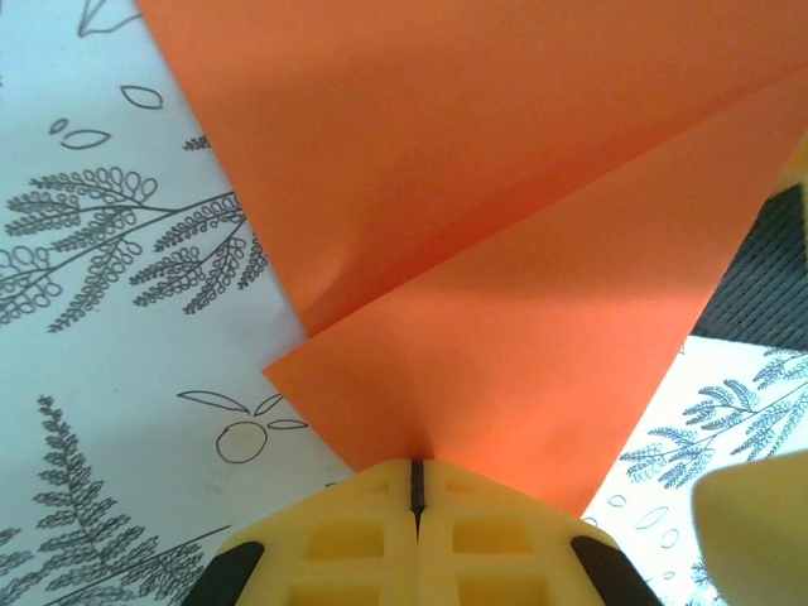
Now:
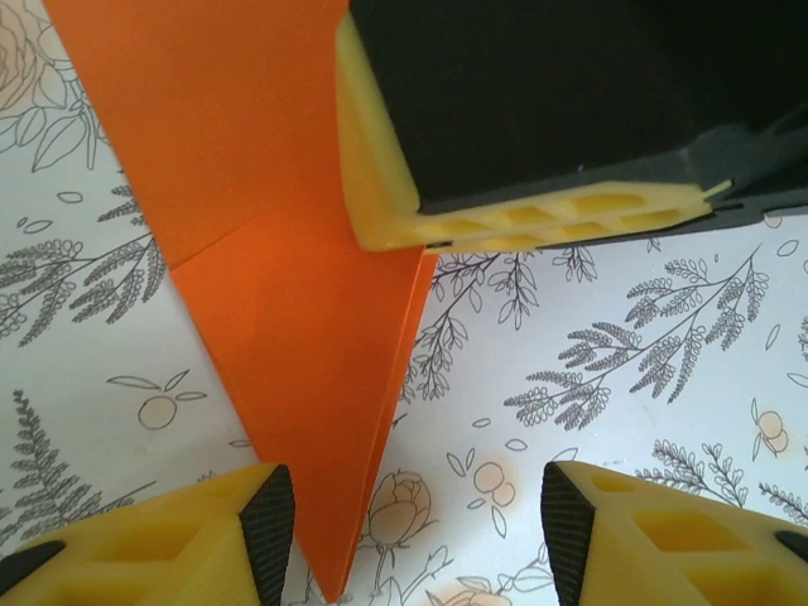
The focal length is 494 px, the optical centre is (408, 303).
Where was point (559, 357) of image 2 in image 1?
[683, 413]
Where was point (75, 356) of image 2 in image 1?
[133, 356]
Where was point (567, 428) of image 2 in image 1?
[666, 487]
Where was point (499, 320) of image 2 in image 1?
hidden
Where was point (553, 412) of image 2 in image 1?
[660, 469]
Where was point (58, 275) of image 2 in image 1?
[115, 229]
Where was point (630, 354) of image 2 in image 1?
[744, 416]
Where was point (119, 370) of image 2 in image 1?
[195, 382]
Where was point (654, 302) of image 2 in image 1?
[783, 364]
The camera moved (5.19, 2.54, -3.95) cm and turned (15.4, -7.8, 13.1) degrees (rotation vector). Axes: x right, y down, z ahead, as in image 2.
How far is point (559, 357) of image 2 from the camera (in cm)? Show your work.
In image 1: (683, 413)
Lens distortion: small
Without the rotation = (683, 413) rotated by (-15.4, 7.8, -13.1) degrees = (849, 493)
Disparity in x = 849 - 559 = 290 px
Pixels from centre = 849 - 408 = 441 px
Depth = (focal length * move right - pixels from centre * move ahead) / disparity = (494 * 5.19 - 441 * (-3.95)) / 290 = (2563.86 - (-1741.95)) / 290 = 4305.81 / 290 = 14.8 cm
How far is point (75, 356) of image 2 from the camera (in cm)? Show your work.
In image 1: (133, 356)
Lens distortion: small
Without the rotation = (133, 356) rotated by (-15.4, 7.8, -13.1) degrees = (231, 545)
Disparity in y = 545 - 356 = 189 px
Pixels from centre = 545 - 303 = 242 px
Depth = (focal length * move down - pixels from centre * move ahead) / disparity = (494 * 2.54 - 242 * (-3.95)) / 189 = (1254.76 - (-955.9)) / 189 = 2210.66 / 189 = 11.7 cm
